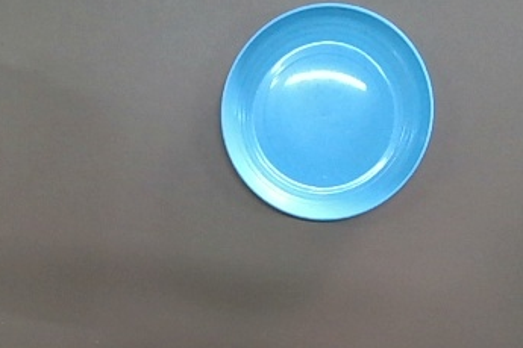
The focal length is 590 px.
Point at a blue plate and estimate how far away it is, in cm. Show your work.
Location: (328, 99)
Edge pixels: (250, 188), (404, 35)
Span in the image = √((404 − 250)² + (188 − 35)²) = 217 px
True span ≈ 19.9 cm
Distance from the camera = focal length × true span ÷ span in the image = 590 × 19.9 ÷ 217 = 54.1 cm
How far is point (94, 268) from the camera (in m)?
0.617
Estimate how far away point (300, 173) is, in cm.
58.4
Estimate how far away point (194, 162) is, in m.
0.591
